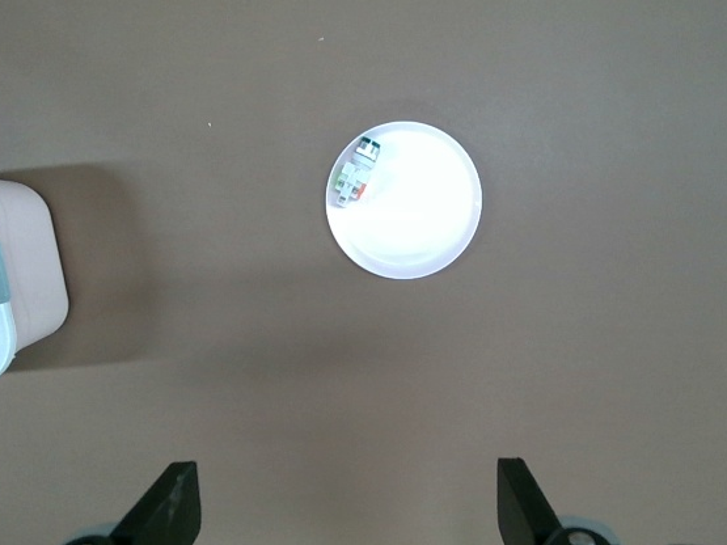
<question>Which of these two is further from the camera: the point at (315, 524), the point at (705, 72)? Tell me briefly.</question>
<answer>The point at (315, 524) lies farther out.</answer>
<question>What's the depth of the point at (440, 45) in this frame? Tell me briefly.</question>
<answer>Roughly 58.9 centimeters from the viewpoint.</answer>
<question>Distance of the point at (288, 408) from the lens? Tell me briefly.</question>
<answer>Close to 66.8 centimeters.</answer>
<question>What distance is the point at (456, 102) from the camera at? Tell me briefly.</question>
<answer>It's 59.7 centimeters away.</answer>
